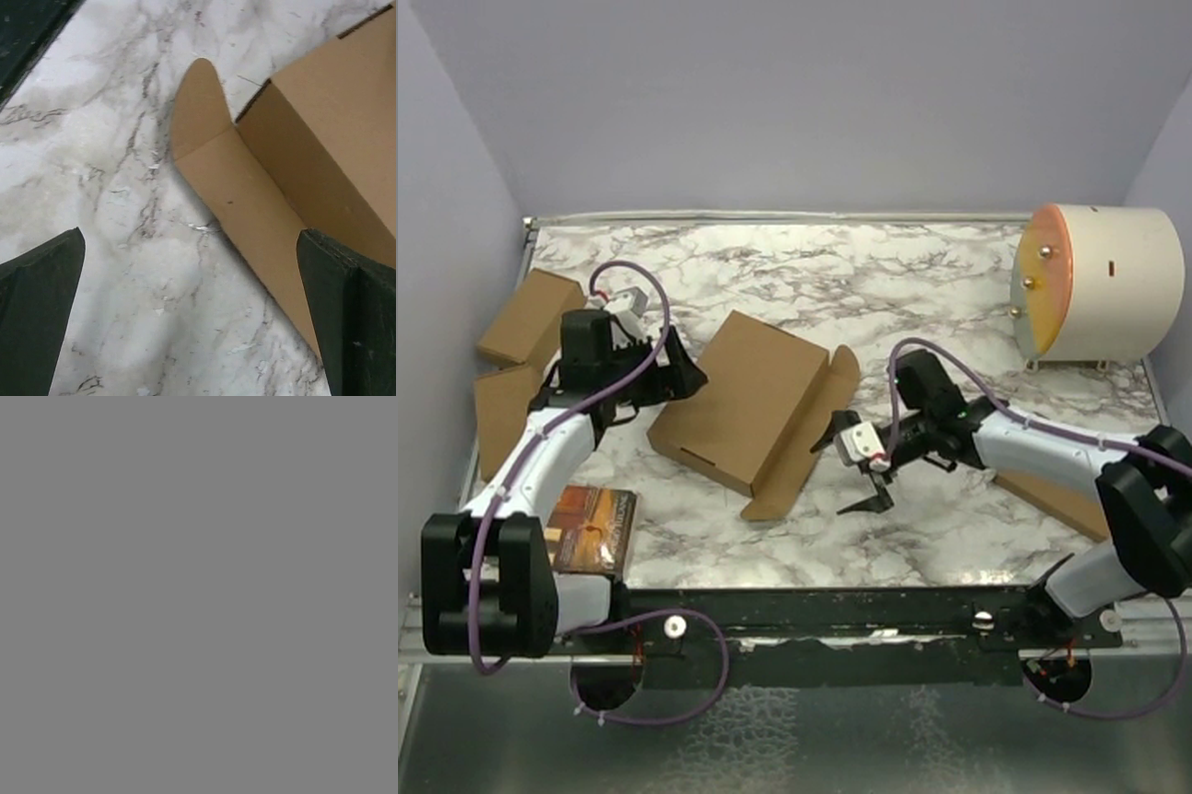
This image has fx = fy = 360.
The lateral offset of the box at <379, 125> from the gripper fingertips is 11 cm to the right.
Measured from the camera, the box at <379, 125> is 21 cm away.
